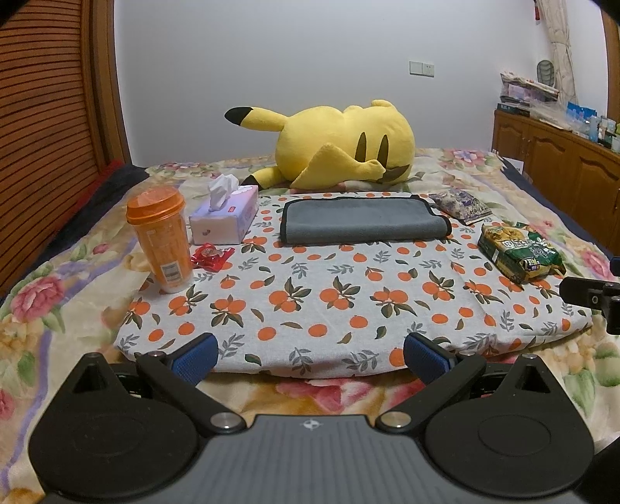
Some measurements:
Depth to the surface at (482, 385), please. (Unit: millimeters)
84 millimeters

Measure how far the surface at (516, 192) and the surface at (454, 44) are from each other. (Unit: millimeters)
1343 millimeters

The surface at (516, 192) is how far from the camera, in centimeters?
76.7 centimeters

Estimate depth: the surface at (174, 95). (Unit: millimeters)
1454 millimeters

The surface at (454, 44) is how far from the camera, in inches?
50.6 inches

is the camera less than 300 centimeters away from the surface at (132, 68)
Yes

